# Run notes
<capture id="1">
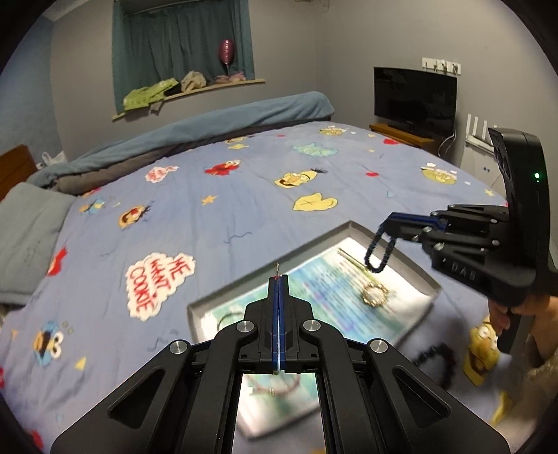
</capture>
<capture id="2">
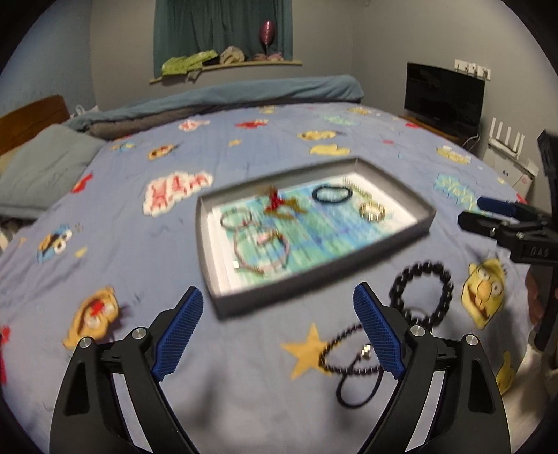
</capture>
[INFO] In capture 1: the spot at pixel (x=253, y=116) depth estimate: 103 centimetres.
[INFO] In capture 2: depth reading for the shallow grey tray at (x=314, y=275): 20 centimetres.
